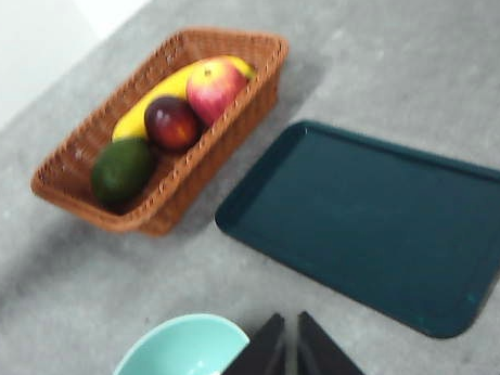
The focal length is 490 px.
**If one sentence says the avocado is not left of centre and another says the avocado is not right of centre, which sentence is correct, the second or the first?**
The second.

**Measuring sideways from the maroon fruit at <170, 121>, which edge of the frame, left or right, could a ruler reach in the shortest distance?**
Left.

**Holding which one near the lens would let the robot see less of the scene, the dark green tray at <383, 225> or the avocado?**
The dark green tray.

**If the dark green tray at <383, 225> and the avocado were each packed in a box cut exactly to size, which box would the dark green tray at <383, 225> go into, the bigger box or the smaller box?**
The bigger box.

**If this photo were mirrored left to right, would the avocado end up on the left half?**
No.

